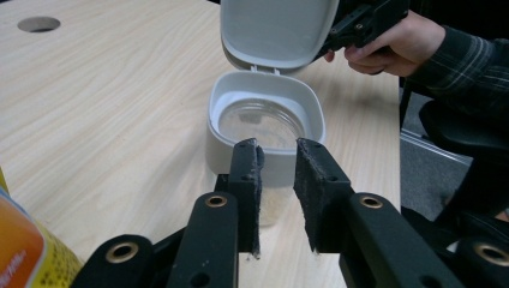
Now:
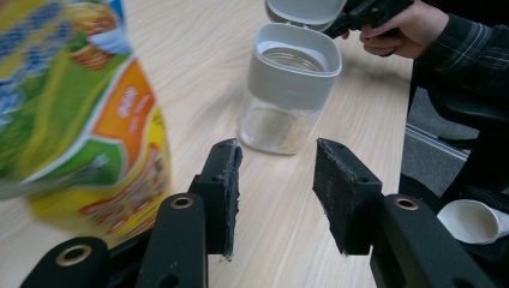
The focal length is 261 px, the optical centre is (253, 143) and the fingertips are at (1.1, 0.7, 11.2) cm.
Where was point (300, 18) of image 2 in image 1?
[269, 60]
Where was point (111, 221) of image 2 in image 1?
out of view
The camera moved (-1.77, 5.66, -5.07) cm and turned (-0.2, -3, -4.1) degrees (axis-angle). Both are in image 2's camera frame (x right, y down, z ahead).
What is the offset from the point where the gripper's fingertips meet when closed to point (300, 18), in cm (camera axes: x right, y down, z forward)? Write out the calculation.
In image 1: (269, 60)
Lens distortion: small
Corrected for the turn = (269, 60) rotated by (0.2, 3, 4.1) degrees = (289, 60)
Parallax in y = 60 - 18 = 42 px
Pixels from centre = 60 - 143 = -83 px
Depth = (focal length × move down - pixels from centre × move ahead) / parallax = (261 × 5.66 - (-83) × (-5.07)) / 42 = (1477.26 - 420.81) / 42 = 1056.45 / 42 = 25.2 cm
Right of the camera = (x - centre x) × depth / focal length = (300 - 253) × 25.2 / 261 = 4.5 cm
Down from the camera = (y - centre y) × depth / focal length = (18 - 143) × 25.2 / 261 = -12.1 cm
From the fingertips = (right, down, depth) - fingertips = (4.5, -12.1, 25.2) - (1.1, 0.7, 11.2) = (3.4, -12.8, 14.0) cm
Would closing now pinch that exact spot? no
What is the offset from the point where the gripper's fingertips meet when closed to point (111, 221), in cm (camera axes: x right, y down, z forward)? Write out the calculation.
In image 1: out of view, so can't triangulate
Depth ≈ 13.0 cm
Right of the camera = (x - centre x) × depth / focal length = (111 - 253) × 13.0 / 261 = -7.1 cm
Down from the camera = (y - centre y) × depth / focal length = (221 - 143) × 13.0 / 261 = 3.9 cm
From the fingertips = (right, down, depth) - fingertips = (-7.1, 3.9, 13.0) - (1.1, 0.7, 11.2) = (-8.2, 3.2, 1.8) cm
Would closing now pinch that exact spot? no
